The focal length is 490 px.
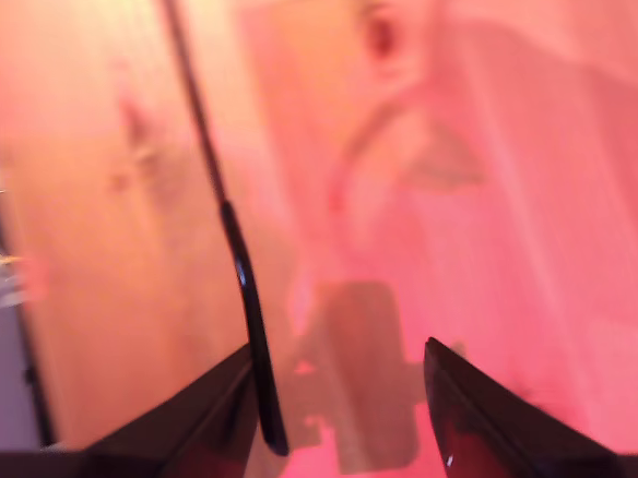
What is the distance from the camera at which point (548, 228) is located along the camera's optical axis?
19.7cm

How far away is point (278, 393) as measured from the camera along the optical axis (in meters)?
0.165

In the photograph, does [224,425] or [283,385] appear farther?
[283,385]

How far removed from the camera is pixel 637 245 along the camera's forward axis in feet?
0.674

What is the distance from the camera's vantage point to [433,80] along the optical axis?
19.7 centimetres

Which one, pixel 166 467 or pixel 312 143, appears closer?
pixel 166 467

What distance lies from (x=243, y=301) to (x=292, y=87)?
80 mm

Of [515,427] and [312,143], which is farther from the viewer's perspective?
[312,143]

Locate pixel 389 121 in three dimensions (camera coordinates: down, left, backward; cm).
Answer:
(-4.5, -2.7, -19.0)

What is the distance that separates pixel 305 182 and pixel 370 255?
3.6 centimetres

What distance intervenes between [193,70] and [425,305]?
118mm

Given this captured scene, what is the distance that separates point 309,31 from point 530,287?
0.130 meters

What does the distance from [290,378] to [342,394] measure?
0.063ft

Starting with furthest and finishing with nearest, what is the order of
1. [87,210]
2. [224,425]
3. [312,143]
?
[312,143], [87,210], [224,425]

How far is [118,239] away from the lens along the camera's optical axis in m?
0.162

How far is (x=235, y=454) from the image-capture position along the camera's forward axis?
4.16 inches

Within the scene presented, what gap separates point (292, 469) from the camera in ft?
0.530

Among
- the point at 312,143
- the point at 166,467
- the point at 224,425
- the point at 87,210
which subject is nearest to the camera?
the point at 166,467

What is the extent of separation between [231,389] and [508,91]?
0.552 ft

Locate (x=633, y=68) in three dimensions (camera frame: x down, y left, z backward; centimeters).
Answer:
(-7.7, -14.1, -22.0)

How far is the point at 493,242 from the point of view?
0.191m

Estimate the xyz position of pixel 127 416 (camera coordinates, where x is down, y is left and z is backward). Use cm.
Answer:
(5.5, 5.9, -15.4)

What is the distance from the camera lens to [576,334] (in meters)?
0.192
